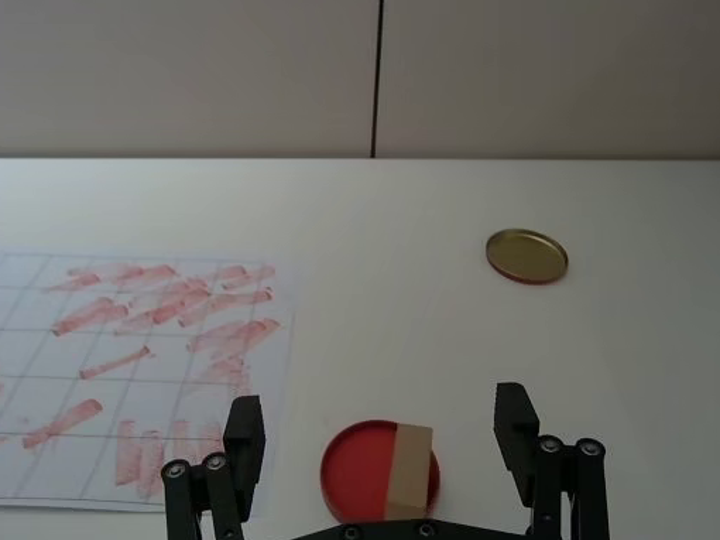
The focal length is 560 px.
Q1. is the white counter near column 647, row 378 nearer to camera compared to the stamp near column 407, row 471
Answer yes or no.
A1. no

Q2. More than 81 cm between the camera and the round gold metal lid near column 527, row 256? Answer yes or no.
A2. no

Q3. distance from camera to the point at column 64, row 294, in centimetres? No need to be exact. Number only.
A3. 39

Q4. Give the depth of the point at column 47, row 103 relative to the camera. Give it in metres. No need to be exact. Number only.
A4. 0.50

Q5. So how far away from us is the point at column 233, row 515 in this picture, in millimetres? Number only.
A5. 133

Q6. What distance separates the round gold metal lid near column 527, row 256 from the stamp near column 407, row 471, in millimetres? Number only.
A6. 246

